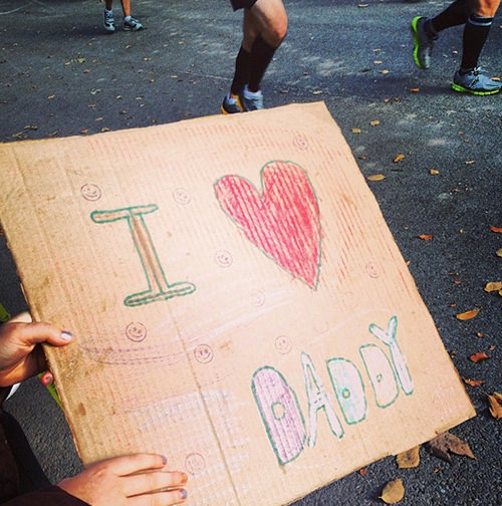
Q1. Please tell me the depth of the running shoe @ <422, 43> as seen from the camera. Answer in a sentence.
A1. Its depth is about 431 centimetres.

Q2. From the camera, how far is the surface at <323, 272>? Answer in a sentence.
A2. The camera is 195 centimetres from the surface at <323, 272>.

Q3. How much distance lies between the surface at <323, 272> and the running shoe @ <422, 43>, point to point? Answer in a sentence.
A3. They're about 273 centimetres apart.

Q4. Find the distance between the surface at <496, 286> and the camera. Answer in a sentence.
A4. The surface at <496, 286> sits about 276 centimetres away.

